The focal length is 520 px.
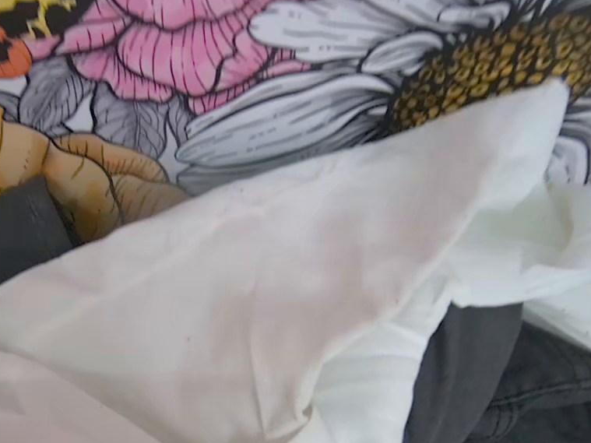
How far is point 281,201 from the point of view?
265 millimetres

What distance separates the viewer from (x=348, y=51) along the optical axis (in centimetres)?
28.2

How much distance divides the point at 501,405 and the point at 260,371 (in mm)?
157

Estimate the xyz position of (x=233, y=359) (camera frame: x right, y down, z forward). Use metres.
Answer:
(-0.027, 0.055, 0.218)

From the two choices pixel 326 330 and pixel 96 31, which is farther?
pixel 96 31

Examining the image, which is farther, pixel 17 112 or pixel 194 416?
pixel 17 112

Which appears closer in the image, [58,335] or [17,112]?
[58,335]

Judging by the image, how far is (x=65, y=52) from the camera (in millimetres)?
253

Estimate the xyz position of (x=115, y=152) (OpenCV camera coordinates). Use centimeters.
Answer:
(-10.9, -3.8, 30.8)

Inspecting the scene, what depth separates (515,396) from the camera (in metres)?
0.30

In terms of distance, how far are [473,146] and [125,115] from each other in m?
0.17

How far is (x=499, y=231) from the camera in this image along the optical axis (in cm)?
27.2

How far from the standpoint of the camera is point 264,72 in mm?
283

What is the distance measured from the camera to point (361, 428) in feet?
0.70

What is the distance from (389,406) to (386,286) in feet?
0.15

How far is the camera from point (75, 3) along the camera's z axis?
0.24m

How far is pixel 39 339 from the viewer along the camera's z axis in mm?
219

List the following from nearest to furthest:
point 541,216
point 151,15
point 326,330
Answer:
point 326,330, point 151,15, point 541,216

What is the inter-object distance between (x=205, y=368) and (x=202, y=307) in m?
0.03

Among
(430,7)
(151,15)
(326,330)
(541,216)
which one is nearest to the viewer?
(326,330)

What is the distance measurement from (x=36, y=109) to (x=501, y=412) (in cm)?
29.1

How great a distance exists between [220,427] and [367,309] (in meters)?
0.07

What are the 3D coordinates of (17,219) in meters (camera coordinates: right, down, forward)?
(-0.169, -0.002, 0.294)
